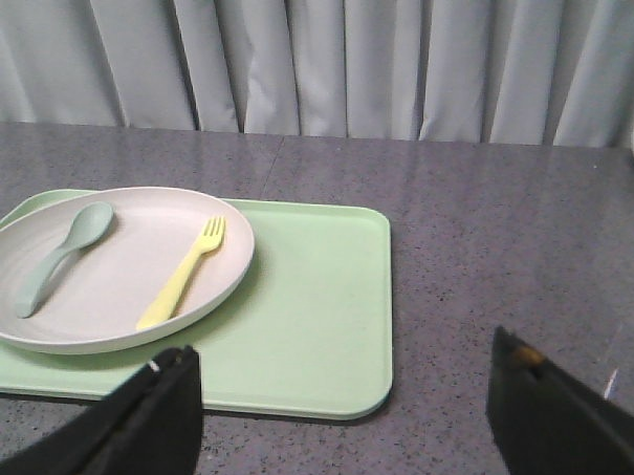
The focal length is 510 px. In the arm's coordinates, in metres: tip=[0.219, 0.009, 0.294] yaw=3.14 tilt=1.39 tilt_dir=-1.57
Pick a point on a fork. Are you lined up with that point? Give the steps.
Fork: at (159, 311)
Going straight down, the gripper lands: below the picture
Offset right in the picture ≈ -0.138 m
Offset up in the picture ≈ 0.227 m
Picture right, in the arm's axes = (cos(yaw), sin(yaw)) = (cos(3.14), sin(3.14)) = (-1.000, 0.002)
Picture up, in the arm's axes = (-sin(yaw), cos(yaw)) = (-0.002, -1.000)
Move = offset right · picture right + offset up · picture up = -0.138 · (-1.000, 0.002) + 0.227 · (-0.002, -1.000) = (0.138, -0.227) m
Target = tip + move = (0.219, 0.009) + (0.138, -0.227) = (0.357, -0.218) m
Distance to move = √(0.138² + (-0.227)²) = 0.266 m
Lined up (within 0.02 m)? 0.266 ≥ 0.02, so no
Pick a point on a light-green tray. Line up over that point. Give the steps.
Light-green tray: at (297, 345)
Going straight down, the gripper lands: below the picture
Offset right in the picture ≈ -0.032 m
Offset up in the picture ≈ 0.204 m
Picture right, in the arm's axes = (cos(yaw), sin(yaw)) = (cos(3.14), sin(3.14)) = (-1.000, 0.002)
Picture up, in the arm's axes = (-sin(yaw), cos(yaw)) = (-0.002, -1.000)
Move = offset right · picture right + offset up · picture up = -0.032 · (-1.000, 0.002) + 0.204 · (-0.002, -1.000) = (0.032, -0.204) m
Target = tip + move = (0.219, 0.009) + (0.032, -0.204) = (0.251, -0.195) m
Distance to move = √(0.032² + (-0.204)²) = 0.206 m
Already lined up (within 0.02 m)? 0.206 ≥ 0.02, so no
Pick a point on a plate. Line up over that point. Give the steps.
Plate: at (103, 287)
Going straight down, the gripper lands: below the picture
Offset right in the picture ≈ -0.198 m
Offset up in the picture ≈ 0.268 m
Picture right, in the arm's axes = (cos(yaw), sin(yaw)) = (cos(3.14), sin(3.14)) = (-1.000, 0.002)
Picture up, in the arm's axes = (-sin(yaw), cos(yaw)) = (-0.002, -1.000)
Move = offset right · picture right + offset up · picture up = -0.198 · (-1.000, 0.002) + 0.268 · (-0.002, -1.000) = (0.197, -0.268) m
Target = tip + move = (0.219, 0.009) + (0.197, -0.268) = (0.416, -0.259) m
Distance to move = √(0.197² + (-0.268)²) = 0.333 m
Already lined up (within 0.02 m)? 0.333 ≥ 0.02, so no
